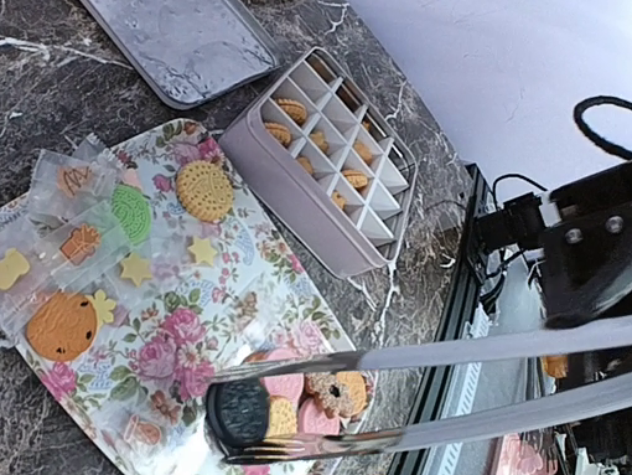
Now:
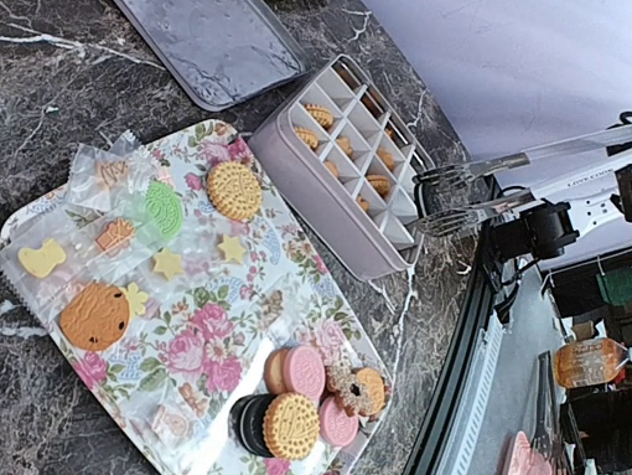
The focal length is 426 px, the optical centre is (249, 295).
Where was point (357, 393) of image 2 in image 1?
[337, 394]
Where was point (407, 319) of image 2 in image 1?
[388, 315]
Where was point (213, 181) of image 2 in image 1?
[182, 182]
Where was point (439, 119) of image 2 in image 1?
[420, 110]
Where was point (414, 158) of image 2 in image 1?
[393, 150]
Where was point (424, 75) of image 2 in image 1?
[404, 66]
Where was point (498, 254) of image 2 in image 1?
[483, 246]
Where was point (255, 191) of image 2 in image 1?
[226, 190]
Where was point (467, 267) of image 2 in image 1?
[451, 260]
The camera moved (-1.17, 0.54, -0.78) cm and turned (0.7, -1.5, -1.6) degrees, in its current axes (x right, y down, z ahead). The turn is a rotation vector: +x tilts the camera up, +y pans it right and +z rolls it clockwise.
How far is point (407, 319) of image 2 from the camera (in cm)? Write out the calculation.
Match in image 1: (388, 315)
Lens distortion: too large to triangulate
Depth by eye ≈ 44.5 cm
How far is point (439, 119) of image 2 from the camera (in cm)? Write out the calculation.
Match in image 1: (420, 110)
Lens distortion: too large to triangulate
Depth by eye ≈ 66.0 cm
